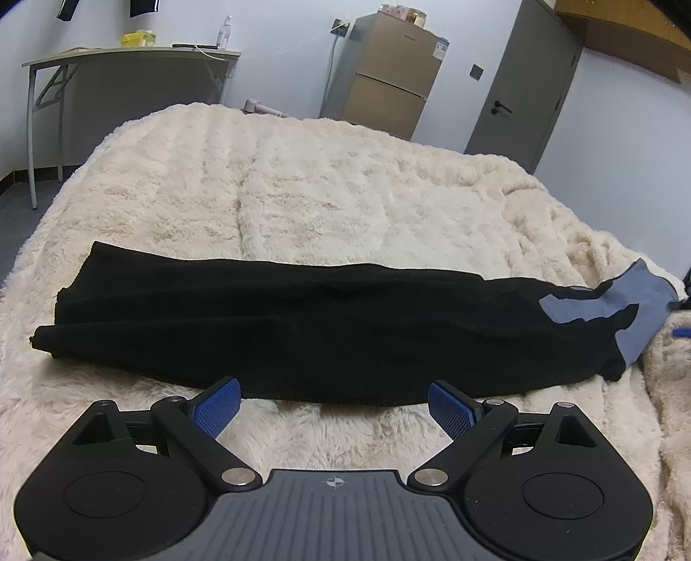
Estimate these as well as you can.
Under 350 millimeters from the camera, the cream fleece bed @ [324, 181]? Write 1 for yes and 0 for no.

0

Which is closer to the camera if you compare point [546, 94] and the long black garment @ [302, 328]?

long black garment @ [302, 328]

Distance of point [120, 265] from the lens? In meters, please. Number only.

0.210

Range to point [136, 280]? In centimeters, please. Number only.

20.5

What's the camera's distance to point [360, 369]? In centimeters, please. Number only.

20.9

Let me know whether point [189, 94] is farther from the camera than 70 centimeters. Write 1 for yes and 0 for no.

1

